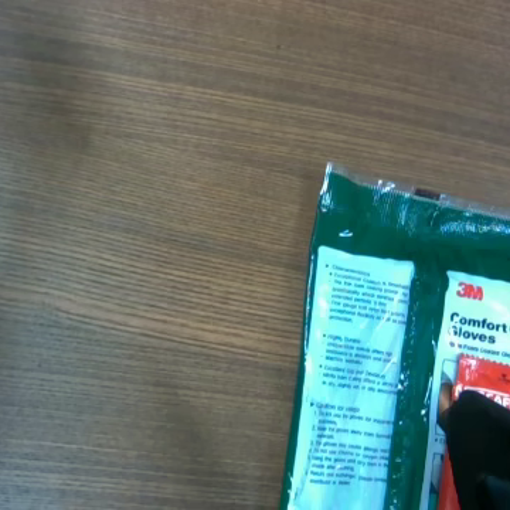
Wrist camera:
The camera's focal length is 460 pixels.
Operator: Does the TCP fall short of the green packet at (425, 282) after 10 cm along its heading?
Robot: yes
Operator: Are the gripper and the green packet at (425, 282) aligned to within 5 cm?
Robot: no
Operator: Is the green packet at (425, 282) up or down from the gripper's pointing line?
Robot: down
